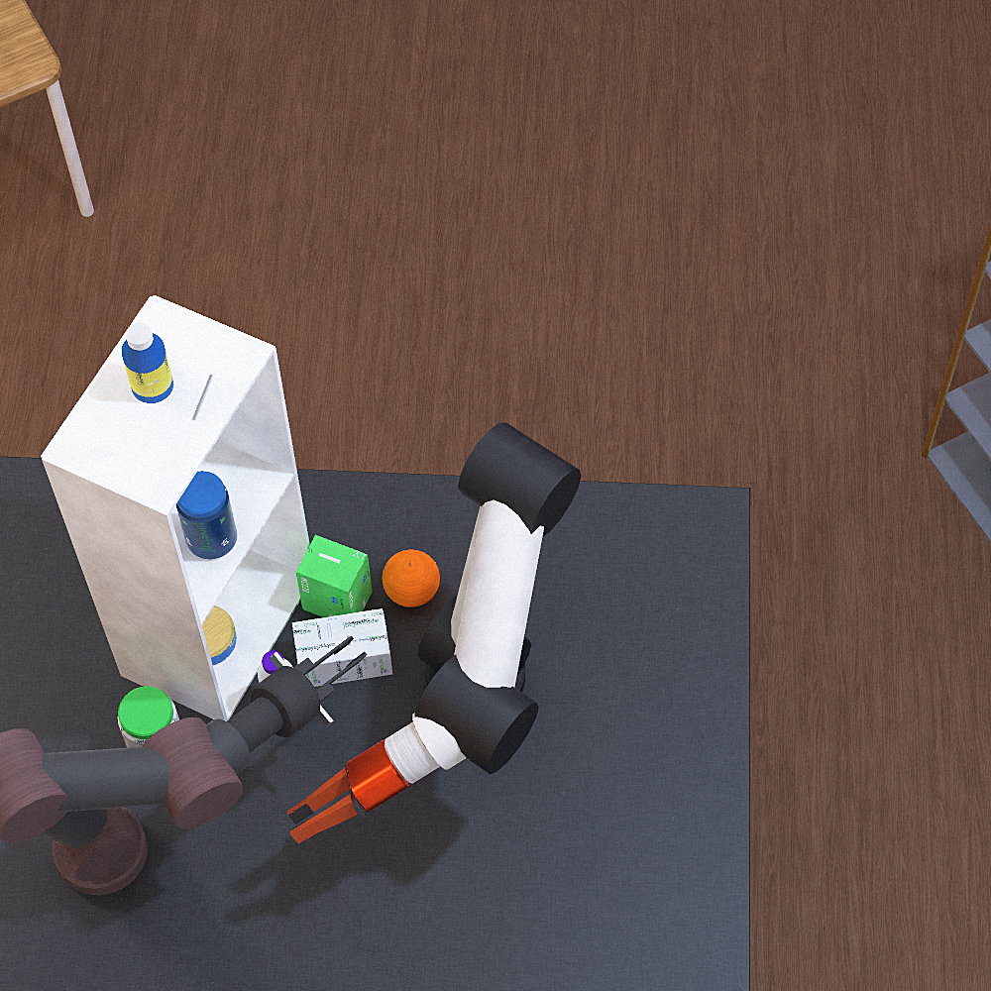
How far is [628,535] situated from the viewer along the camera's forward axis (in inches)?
132.70

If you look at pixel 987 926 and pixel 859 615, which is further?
pixel 859 615

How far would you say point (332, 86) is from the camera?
4.991 m

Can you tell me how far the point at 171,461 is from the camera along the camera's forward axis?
2728mm

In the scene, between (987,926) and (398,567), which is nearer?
(398,567)

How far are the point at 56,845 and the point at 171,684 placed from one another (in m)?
0.270

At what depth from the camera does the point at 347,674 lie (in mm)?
3239

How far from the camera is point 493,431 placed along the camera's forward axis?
2914 mm

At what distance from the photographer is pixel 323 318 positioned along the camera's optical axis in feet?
15.410

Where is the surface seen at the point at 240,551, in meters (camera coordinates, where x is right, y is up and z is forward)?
(-0.335, -0.073, 3.013)

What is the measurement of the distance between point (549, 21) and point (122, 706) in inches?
96.02

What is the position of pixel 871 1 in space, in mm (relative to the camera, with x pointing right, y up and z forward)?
(834, 1096, 5092)

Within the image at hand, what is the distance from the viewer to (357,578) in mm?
3219

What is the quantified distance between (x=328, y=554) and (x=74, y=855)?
1.793ft

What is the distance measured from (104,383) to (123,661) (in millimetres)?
567

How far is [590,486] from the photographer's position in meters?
3.412
